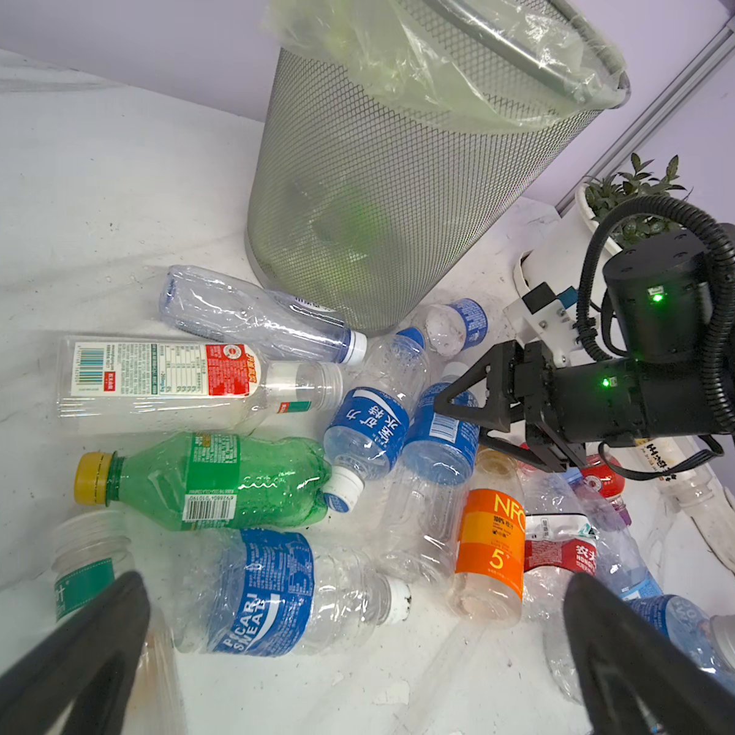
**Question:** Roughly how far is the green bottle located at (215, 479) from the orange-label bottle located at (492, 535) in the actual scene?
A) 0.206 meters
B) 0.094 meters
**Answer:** A)

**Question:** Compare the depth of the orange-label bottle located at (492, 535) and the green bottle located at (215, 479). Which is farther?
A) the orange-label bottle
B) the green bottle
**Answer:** A)

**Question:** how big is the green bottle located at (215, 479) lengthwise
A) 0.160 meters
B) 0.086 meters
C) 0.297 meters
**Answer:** A)

